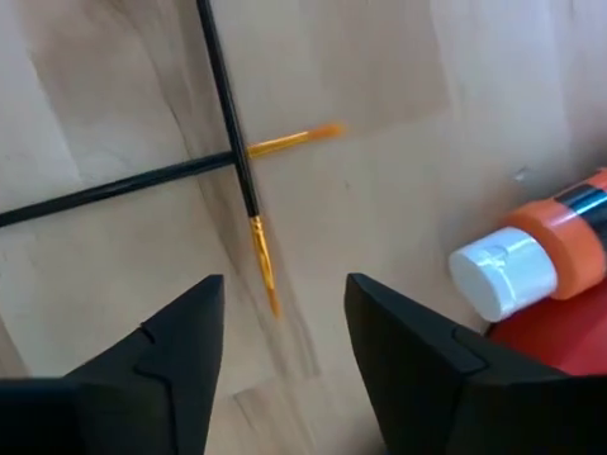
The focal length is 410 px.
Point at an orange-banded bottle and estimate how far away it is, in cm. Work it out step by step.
Position in the image: (577, 235)
Opposite edges: (551, 198), (592, 285)
Size in pixels = sqrt((592 - 551)**2 + (285 - 198)**2) = 96 px
Real size ~ 3.1 cm
Distance = focal length * real size / size in pixels = 410 * 3.1 / 96 = 13.2 cm
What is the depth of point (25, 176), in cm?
13.5
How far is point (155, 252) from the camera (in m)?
0.145
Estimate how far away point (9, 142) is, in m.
0.133
